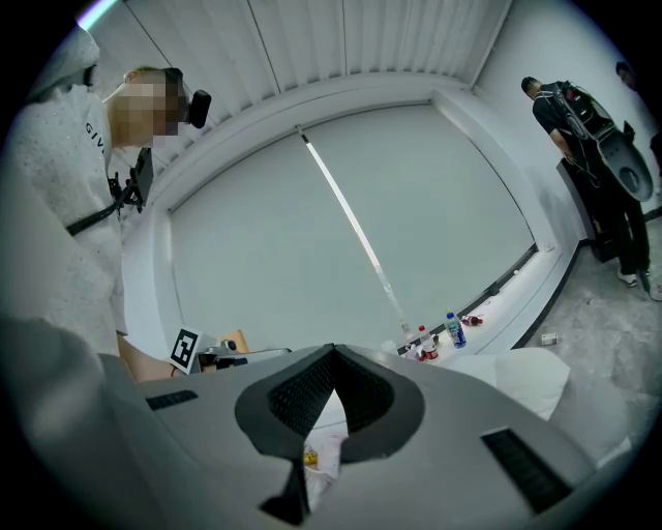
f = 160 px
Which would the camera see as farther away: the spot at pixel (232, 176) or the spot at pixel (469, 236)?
The spot at pixel (232, 176) is further.
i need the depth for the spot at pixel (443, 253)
Depth: 102.5 centimeters.
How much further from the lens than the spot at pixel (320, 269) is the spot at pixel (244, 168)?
Roughly 24.4 centimeters.
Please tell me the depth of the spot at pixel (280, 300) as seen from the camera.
I'd say 108.1 centimeters.
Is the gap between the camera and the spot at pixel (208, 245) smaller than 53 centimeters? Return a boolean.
False
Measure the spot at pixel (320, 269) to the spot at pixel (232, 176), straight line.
That's roughly 138.0 centimeters.
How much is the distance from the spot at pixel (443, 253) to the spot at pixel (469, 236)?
Straight line: 32.1 centimeters.
